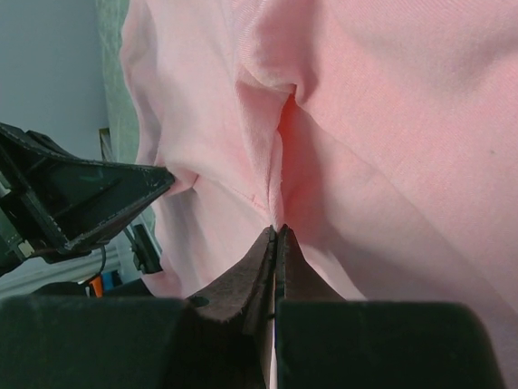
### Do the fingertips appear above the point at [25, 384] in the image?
yep

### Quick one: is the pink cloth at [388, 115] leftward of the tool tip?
nope

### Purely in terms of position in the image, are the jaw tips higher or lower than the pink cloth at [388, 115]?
lower

